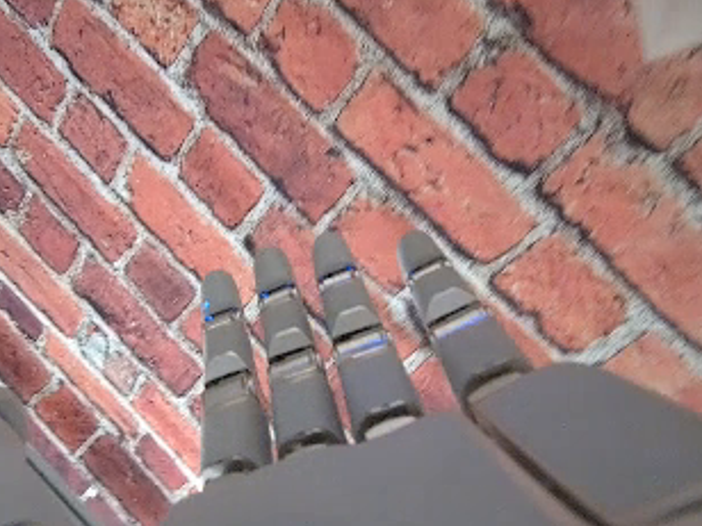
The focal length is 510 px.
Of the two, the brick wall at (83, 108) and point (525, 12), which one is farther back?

That's the brick wall at (83, 108).

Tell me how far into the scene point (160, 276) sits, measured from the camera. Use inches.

Its depth is about 21.4 inches.

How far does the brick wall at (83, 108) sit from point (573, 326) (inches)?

Estimated: 20.3 inches.

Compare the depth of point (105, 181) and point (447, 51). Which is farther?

Point (105, 181), it's more distant.

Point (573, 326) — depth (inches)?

Looks like 19.0 inches.

